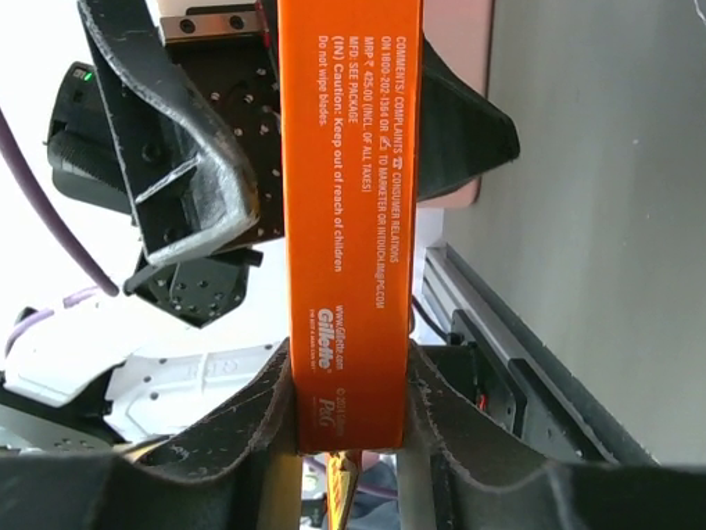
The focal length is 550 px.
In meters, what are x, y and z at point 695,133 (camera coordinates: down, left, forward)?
(-0.056, -0.146, 0.226)

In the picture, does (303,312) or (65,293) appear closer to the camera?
(303,312)

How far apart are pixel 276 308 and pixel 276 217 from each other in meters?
0.591

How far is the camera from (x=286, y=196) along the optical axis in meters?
0.101

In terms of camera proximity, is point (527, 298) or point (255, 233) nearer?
point (255, 233)

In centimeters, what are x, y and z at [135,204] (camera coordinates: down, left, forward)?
(-2.1, 7.5, 18.8)

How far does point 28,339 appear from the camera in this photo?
1.389 ft

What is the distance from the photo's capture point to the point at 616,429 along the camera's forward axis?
0.933 ft

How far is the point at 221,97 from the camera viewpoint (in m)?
0.222

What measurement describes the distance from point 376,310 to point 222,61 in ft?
0.531

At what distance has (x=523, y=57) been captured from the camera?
421 mm

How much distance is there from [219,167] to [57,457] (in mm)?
115

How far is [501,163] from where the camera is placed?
175 mm

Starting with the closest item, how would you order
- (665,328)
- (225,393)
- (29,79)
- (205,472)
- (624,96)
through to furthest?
(205,472) → (665,328) → (624,96) → (225,393) → (29,79)

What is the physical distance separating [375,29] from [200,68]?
0.496ft

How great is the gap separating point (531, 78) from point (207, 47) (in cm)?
27.0

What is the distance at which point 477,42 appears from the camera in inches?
19.57

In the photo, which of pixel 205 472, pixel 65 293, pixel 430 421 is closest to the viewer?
pixel 205 472

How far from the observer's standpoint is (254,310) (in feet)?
2.608

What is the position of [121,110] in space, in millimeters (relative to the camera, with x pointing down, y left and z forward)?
(-55, 82, 194)

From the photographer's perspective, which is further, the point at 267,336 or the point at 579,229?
the point at 267,336

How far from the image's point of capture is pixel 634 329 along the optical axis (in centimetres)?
26.8
